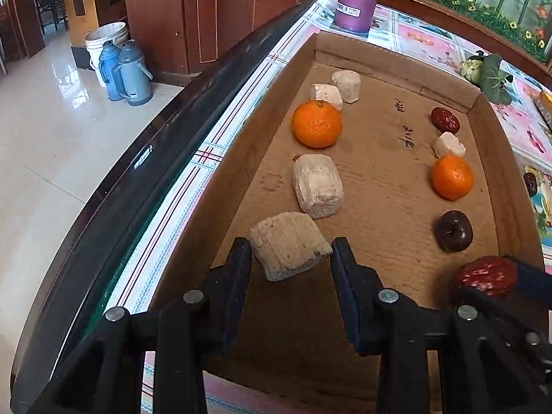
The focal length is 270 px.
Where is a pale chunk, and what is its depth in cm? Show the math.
Pixel: (288, 245)
Opposite edges: (257, 260), (318, 227)
Span in the image = sqrt((318 - 257)^2 + (260 - 227)^2) = 69 px
True span ≈ 3.0 cm
Depth = focal length * true span / span in the image = 270 * 3.0 / 69 = 11.7 cm
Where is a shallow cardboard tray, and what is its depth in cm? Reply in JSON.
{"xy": [380, 160], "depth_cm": 19.4}
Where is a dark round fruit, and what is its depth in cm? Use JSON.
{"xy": [453, 231], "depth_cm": 14.0}
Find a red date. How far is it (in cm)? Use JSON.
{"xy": [446, 119], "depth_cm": 22.1}
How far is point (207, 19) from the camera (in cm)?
119.1
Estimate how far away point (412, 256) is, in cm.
14.7
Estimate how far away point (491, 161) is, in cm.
20.2
